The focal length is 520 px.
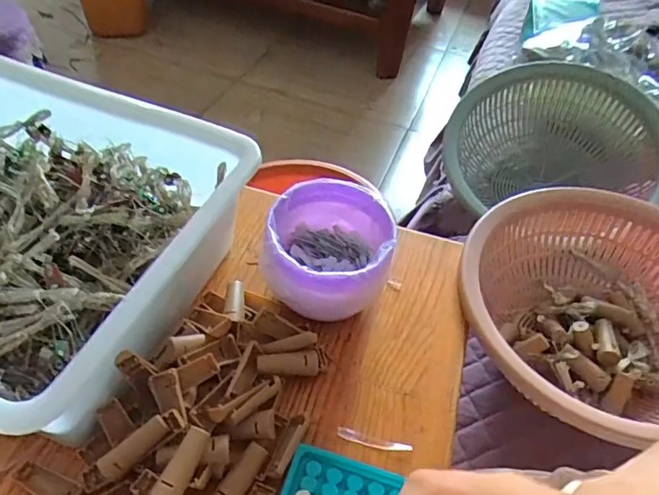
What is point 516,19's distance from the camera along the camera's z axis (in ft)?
3.715

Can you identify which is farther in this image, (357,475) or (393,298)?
(393,298)

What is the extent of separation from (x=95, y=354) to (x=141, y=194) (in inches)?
5.36

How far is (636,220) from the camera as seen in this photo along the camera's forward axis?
56.5 cm

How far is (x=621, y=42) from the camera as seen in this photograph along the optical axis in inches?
32.75

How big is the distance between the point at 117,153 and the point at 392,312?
295 millimetres

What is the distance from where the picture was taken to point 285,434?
15.08 inches

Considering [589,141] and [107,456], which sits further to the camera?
[589,141]

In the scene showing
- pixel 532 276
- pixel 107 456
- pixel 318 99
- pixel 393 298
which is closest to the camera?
pixel 107 456

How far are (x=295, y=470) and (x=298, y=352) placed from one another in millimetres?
89

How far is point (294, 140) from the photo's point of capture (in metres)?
1.661

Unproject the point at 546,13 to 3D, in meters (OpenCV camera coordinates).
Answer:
(0.421, -0.453, 0.999)

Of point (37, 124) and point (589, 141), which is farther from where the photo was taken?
point (589, 141)

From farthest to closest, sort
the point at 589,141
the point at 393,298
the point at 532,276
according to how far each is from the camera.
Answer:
the point at 589,141
the point at 532,276
the point at 393,298

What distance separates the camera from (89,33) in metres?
1.665

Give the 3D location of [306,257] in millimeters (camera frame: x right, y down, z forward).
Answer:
(-21, 9, 477)

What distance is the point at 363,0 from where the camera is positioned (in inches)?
66.91

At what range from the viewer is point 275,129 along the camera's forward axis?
1.630 meters

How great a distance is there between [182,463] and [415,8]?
1739mm

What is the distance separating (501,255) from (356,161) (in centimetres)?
116.6

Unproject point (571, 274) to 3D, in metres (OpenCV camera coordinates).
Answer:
(0.288, 0.032, 0.614)

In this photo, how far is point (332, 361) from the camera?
438mm

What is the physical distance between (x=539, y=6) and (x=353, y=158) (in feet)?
2.628
